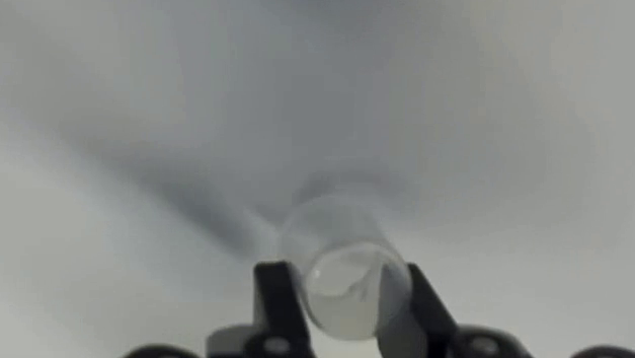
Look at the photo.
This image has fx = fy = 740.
What is the distance between the camera and the point at <520, 7>? Measure in inches.
Approx. 8.2 inches.
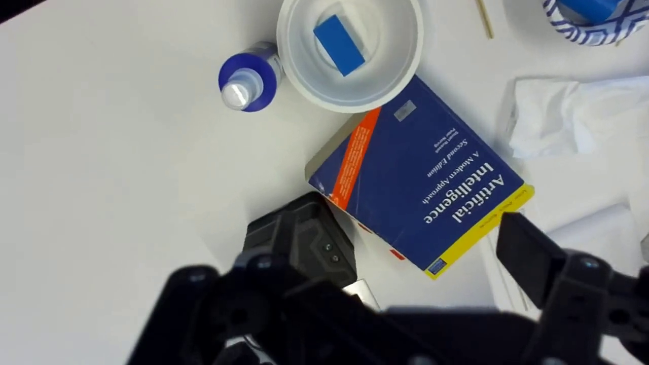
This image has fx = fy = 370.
What is the distance between the camera and the round white plastic bowl seen at <391, 76>? Measure in inches.
Approx. 17.2 inches.
